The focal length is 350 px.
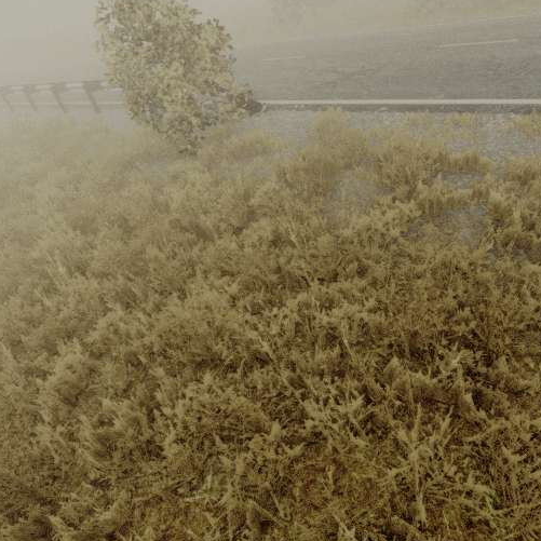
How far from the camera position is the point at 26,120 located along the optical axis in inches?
413

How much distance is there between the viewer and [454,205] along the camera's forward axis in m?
4.14

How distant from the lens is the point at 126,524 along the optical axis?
261cm

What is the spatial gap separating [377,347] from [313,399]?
88 centimetres

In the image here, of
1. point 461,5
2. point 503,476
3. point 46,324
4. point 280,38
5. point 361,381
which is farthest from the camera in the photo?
point 280,38

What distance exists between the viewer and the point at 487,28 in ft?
30.3

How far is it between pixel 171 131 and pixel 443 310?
19.2ft

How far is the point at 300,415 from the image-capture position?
2817mm

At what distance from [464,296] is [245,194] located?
3.40 metres

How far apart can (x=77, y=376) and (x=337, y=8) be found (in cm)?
2260

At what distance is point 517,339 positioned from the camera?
107 inches

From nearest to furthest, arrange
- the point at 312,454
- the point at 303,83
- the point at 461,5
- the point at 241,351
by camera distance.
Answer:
the point at 312,454 < the point at 241,351 < the point at 303,83 < the point at 461,5

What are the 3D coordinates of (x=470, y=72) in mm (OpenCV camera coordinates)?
(4179, -4125, 6943)

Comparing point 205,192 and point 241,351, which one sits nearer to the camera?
point 241,351

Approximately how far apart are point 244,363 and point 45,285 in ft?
10.4

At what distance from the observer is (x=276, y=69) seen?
33.9 ft

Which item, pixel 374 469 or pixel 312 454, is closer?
pixel 374 469

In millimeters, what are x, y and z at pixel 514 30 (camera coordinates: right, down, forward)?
(6287, -6166, 8483)

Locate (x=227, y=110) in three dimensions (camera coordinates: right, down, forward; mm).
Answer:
(-924, -3501, 7580)

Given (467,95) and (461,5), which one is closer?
(467,95)

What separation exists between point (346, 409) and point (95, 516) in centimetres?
197

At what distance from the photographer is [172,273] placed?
167 inches

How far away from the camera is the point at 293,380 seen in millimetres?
3036
